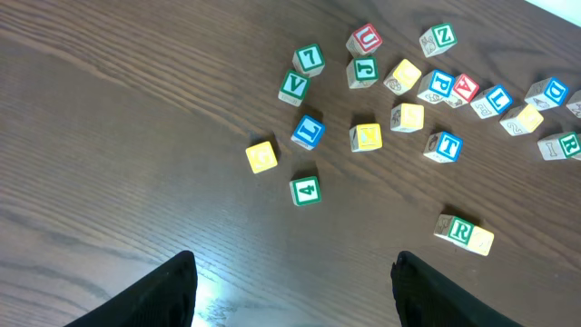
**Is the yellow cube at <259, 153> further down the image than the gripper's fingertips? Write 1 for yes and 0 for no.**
0

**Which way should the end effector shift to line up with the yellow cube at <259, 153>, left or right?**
Left

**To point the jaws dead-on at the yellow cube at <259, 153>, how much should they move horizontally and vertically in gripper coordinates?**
Left: 3.9 cm; down: 6.9 cm

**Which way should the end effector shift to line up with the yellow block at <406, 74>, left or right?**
Right

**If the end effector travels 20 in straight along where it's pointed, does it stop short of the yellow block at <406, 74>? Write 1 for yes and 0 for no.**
0

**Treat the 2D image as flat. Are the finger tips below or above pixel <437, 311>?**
Above

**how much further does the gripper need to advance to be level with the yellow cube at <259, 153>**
24.5 cm

